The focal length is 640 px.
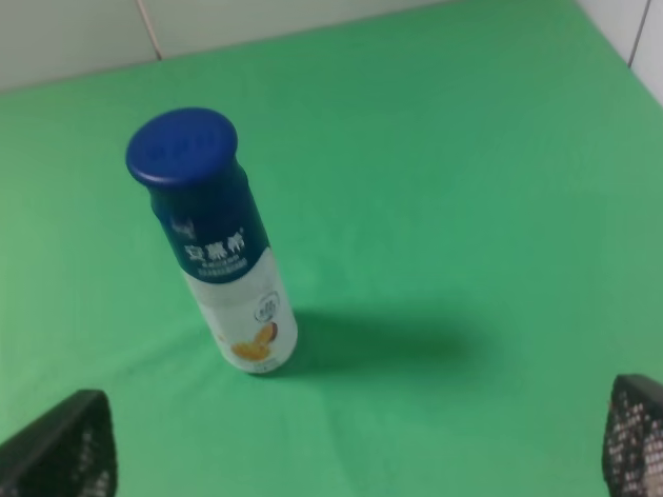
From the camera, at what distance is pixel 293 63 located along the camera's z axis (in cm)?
63.5

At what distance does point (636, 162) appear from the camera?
1.648 feet

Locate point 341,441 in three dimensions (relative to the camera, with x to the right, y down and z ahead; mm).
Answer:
(6, 114, 379)

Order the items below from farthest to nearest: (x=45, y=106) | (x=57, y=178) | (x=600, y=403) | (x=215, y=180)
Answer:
(x=45, y=106) → (x=57, y=178) → (x=600, y=403) → (x=215, y=180)

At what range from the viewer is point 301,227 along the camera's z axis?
1.608 ft

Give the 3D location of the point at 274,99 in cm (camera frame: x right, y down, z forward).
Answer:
(-5.3, -13.9, 59.9)

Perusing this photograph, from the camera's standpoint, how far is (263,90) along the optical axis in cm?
61.1

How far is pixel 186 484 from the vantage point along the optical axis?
37.3 cm

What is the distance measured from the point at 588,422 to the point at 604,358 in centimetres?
4.5

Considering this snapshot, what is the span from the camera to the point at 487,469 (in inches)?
14.25

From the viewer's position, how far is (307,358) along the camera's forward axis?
0.416 m

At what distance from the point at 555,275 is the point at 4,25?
0.536 metres

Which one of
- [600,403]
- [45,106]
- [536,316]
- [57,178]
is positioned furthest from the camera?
[45,106]

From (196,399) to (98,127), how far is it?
0.307 meters

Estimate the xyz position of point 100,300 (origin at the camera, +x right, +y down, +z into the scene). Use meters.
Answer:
(-0.166, 0.037, 0.464)

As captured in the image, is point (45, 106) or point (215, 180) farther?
point (45, 106)

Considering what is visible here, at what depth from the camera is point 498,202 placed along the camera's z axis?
0.488m

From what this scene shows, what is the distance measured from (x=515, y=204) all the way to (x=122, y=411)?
31.2 centimetres

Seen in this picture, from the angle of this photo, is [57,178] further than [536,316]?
Yes

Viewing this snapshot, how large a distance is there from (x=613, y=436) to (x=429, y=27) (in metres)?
0.605

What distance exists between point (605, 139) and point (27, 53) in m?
0.536

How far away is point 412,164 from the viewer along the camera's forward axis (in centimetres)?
52.5

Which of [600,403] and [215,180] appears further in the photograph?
[600,403]
